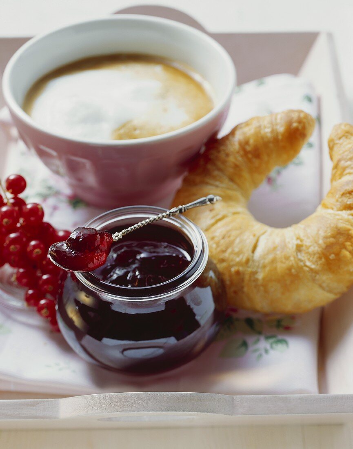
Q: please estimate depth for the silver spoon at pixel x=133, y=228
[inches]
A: Its depth is about 14.6 in.
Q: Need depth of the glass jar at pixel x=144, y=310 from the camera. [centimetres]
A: That's 36.5 cm.
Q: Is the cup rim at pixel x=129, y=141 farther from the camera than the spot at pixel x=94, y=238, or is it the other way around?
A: The cup rim at pixel x=129, y=141, I'd say.
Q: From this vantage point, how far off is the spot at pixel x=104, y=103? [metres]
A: It's roughly 0.455 m from the lens.
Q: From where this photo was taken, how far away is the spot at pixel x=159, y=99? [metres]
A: 0.461 m or so.
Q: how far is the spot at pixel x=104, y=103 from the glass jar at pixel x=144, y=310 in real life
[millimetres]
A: The distance is about 142 mm.
